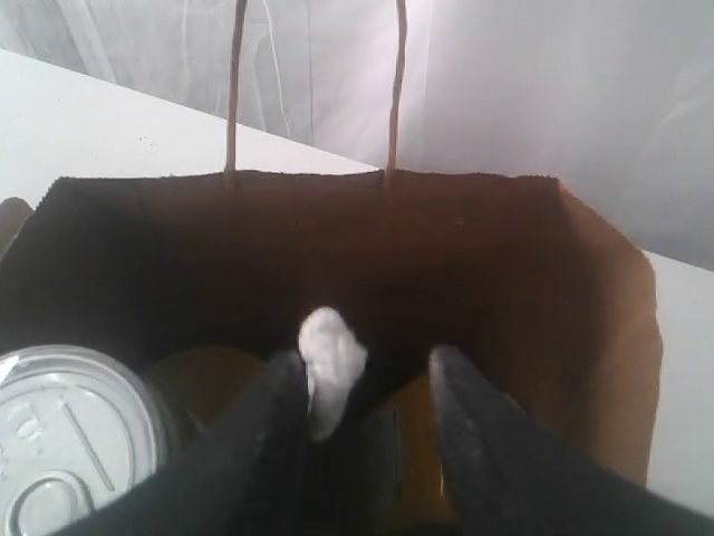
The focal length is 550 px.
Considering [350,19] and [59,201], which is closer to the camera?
[59,201]

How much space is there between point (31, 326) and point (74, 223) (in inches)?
1.81

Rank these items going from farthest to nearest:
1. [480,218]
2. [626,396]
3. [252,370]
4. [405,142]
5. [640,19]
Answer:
1. [405,142]
2. [640,19]
3. [252,370]
4. [480,218]
5. [626,396]

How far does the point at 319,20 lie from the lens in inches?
25.66

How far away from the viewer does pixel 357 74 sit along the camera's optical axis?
67.8 cm

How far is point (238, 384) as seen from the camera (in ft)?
0.928

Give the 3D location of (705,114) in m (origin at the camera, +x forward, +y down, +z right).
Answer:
(0.520, -0.122, 0.328)

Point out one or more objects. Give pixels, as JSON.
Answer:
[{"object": "white fluffy crumb", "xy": [331, 362]}]

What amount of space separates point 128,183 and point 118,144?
479 millimetres

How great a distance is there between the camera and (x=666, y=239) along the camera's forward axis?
2.086 ft

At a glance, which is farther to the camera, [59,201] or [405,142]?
[405,142]

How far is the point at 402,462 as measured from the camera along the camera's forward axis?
0.312 metres

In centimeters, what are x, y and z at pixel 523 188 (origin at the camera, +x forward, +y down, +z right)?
(24.2, -2.5, 7.4)

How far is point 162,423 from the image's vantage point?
155mm

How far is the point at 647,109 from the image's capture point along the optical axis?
54.0 centimetres

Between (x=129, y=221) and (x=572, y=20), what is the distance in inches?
17.50

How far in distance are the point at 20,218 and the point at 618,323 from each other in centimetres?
35.3

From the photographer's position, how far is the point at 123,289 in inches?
10.35
